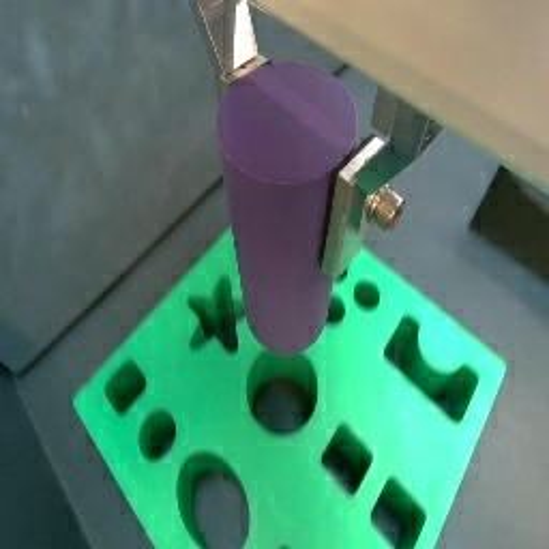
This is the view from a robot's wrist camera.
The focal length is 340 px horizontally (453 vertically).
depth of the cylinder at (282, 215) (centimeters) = 11.2
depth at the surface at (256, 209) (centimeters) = 11.3
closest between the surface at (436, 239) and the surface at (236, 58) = surface at (236, 58)
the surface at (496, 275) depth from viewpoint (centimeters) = 33.9
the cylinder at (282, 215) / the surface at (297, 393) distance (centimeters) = 20.1
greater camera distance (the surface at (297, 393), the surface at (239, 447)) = surface at (297, 393)
